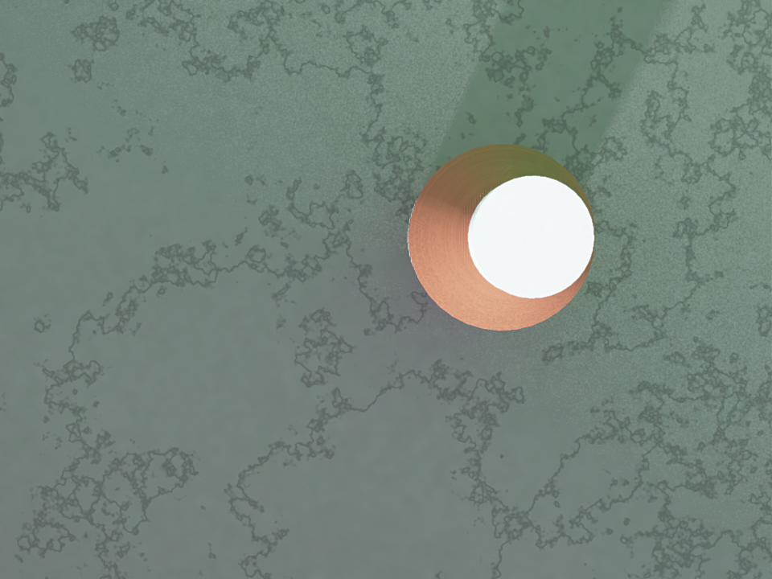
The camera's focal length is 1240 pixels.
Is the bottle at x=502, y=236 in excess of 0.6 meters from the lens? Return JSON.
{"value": false}
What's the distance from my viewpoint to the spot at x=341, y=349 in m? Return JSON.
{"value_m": 0.539}
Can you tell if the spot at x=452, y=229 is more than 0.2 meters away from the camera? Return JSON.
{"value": true}
